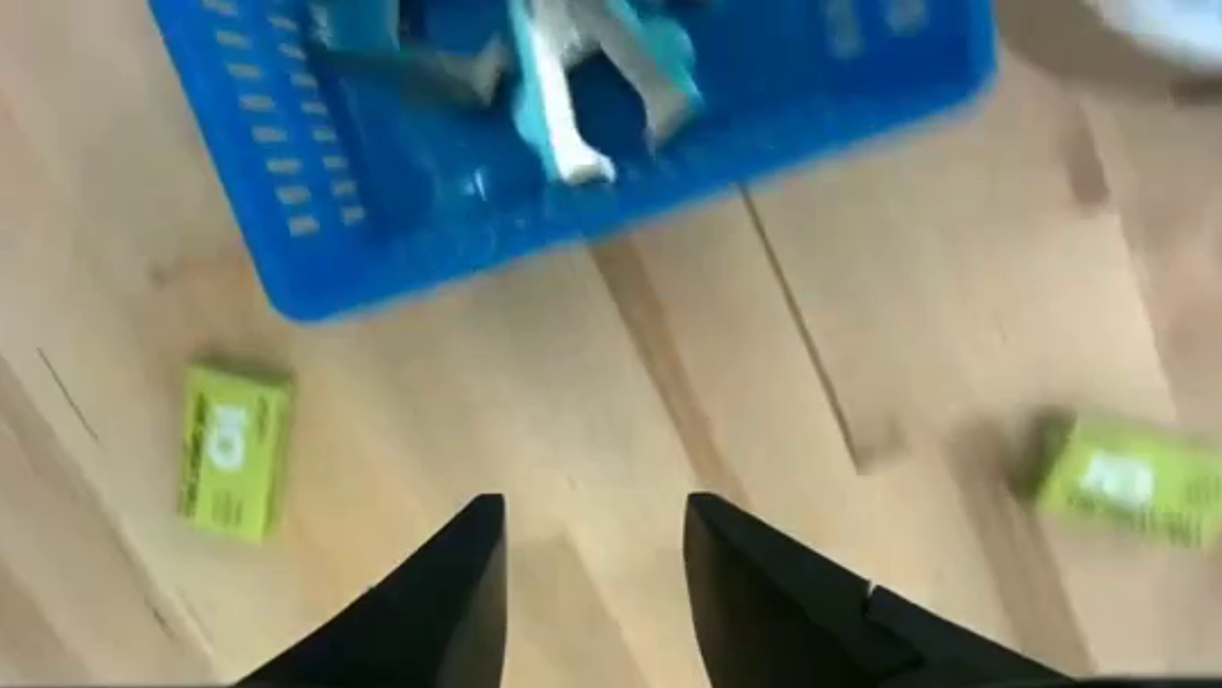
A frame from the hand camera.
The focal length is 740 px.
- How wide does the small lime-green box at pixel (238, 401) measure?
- 3.1cm.
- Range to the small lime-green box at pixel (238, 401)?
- 22.8cm.
